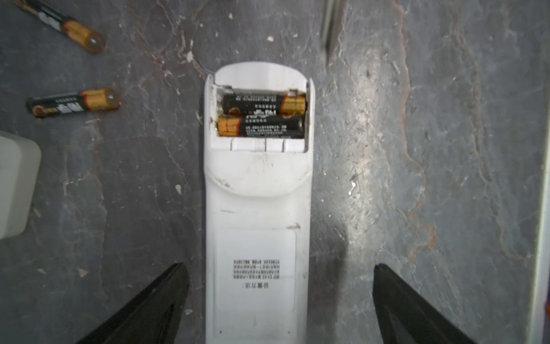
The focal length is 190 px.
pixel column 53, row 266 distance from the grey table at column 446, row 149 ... 0.24 metres.
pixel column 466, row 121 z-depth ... 0.11 metres.
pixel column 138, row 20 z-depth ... 0.11 metres.
